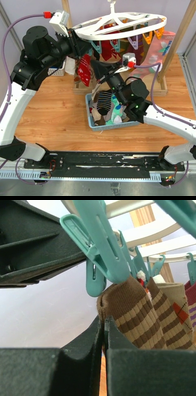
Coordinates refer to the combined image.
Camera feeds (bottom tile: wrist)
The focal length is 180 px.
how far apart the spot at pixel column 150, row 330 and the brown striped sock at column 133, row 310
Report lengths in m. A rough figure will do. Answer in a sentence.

The direct distance between the spot at pixel column 150, row 330 and the brown striped sock at column 133, row 310 works out to 0.03 metres.

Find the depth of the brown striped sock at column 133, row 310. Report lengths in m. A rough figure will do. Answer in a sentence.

By my estimate, the brown striped sock at column 133, row 310 is 0.16 metres from the camera.

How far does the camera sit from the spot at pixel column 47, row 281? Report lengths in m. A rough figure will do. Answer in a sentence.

The range from the camera to the spot at pixel column 47, row 281 is 0.68 metres.

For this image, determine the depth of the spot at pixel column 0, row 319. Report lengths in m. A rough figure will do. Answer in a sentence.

The spot at pixel column 0, row 319 has a depth from the camera of 0.61 metres.

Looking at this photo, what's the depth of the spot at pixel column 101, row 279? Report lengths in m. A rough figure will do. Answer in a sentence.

Seen from the camera, the spot at pixel column 101, row 279 lies at a depth of 0.14 metres.

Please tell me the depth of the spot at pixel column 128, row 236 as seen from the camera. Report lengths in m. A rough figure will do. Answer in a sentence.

The range from the camera to the spot at pixel column 128, row 236 is 0.21 metres.

